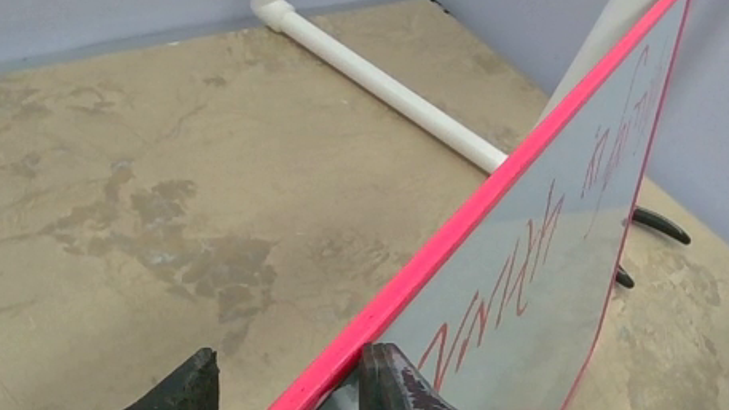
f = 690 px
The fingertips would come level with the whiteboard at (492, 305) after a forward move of 5.8 centimetres.
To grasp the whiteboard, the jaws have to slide right.
